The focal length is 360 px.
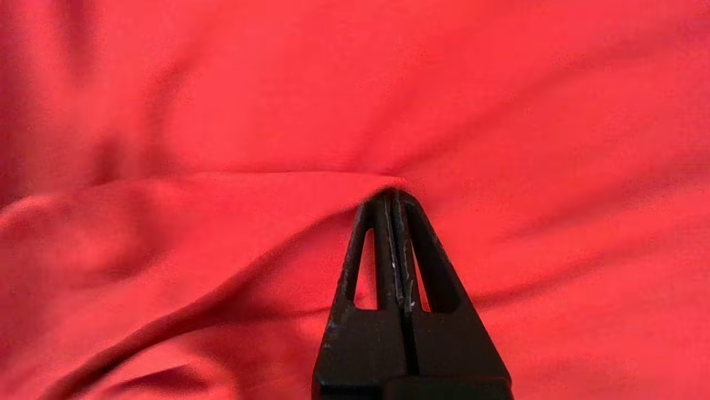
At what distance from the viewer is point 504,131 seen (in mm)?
121

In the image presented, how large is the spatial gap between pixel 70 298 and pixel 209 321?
57 mm

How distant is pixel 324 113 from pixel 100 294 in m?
0.113

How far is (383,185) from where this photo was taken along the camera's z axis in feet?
0.394

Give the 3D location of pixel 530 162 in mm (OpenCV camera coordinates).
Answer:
(59, -13, 121)

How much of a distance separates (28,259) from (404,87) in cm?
15.7

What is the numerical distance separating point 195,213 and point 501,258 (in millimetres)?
111

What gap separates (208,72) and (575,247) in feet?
0.470

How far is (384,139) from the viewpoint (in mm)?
123

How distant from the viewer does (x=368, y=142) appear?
0.407ft

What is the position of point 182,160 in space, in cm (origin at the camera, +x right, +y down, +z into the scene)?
(-6.5, -1.5, 13.4)

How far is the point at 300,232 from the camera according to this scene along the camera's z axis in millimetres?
126

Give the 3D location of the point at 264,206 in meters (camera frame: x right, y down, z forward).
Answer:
(-0.033, 0.002, 0.128)

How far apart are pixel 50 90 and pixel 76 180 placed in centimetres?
3.5

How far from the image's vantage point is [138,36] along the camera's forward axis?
0.420 ft

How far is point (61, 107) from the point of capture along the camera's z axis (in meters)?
0.134

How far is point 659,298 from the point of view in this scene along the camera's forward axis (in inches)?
4.73

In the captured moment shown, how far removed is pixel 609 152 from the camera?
118mm
